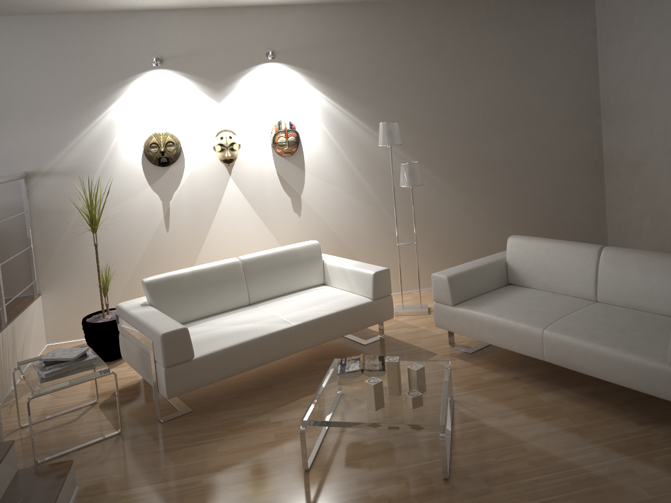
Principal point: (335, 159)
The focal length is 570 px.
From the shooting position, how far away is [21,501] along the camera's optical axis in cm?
252

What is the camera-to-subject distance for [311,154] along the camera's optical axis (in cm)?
532

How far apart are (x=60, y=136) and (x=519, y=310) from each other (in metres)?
3.89

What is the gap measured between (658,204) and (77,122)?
523 centimetres

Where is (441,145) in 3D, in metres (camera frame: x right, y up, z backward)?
(1.04, 0.14, -5.58)

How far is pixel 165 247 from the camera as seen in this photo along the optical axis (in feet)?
16.7

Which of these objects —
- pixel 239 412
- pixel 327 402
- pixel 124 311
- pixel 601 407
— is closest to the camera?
pixel 327 402

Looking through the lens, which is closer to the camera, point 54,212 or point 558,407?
point 558,407

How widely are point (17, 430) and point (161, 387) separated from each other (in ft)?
3.18

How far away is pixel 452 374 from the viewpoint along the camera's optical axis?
147 inches

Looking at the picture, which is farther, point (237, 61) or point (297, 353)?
point (237, 61)

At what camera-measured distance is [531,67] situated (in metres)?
5.74

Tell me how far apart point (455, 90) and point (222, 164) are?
2.34 metres

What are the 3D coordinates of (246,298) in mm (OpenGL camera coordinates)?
(-660, -1035, -4265)

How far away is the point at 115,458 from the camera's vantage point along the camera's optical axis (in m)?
3.07

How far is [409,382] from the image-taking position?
3.00 m

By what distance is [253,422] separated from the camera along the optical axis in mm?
3334

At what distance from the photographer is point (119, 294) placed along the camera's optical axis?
5028 mm

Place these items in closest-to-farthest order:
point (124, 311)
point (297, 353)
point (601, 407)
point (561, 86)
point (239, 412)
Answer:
point (601, 407) → point (239, 412) → point (124, 311) → point (297, 353) → point (561, 86)

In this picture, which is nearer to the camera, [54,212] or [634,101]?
[54,212]

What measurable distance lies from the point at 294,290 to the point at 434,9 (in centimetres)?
295

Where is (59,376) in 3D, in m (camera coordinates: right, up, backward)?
(-1.54, -1.21, -3.20)

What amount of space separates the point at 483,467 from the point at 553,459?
1.12 ft
